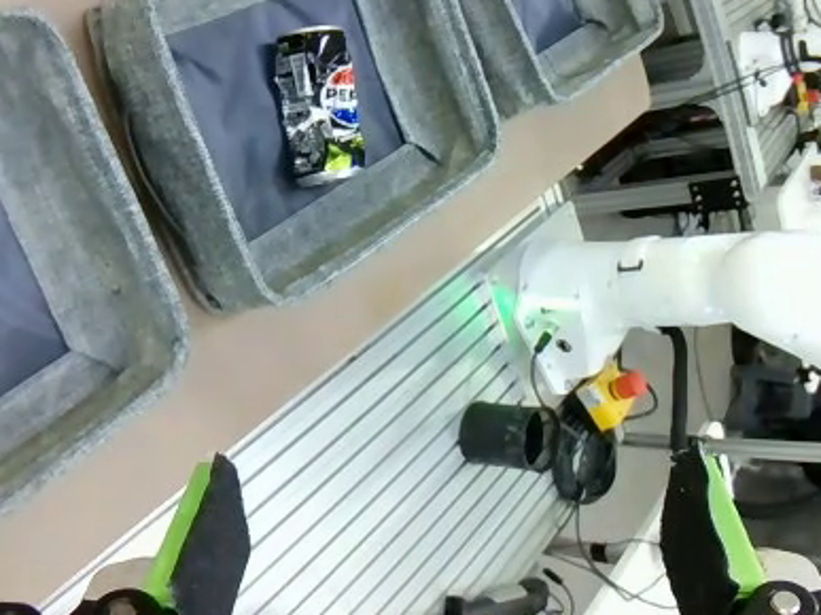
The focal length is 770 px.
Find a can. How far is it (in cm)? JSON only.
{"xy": [315, 107], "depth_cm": 54.6}
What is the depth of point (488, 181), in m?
0.750
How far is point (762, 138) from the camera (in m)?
1.911
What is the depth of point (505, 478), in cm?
98.7
